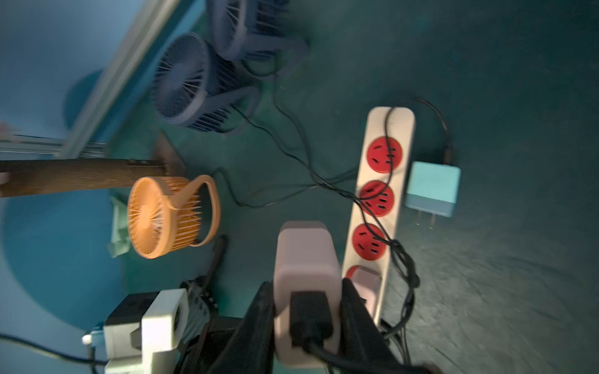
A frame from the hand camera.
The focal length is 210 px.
- Distance of point x=251, y=187 from camera < 200 millimeters?
= No.
- Distance of point x=348, y=305 from camera < 30 millimeters?
= No.
- Distance of point x=324, y=239 from camera < 40 millimeters?
= No.
- Distance of point x=318, y=328 from camera < 86 millimeters?
= Yes.
- Distance of point x=483, y=101 from camera < 90 millimeters?
= No.
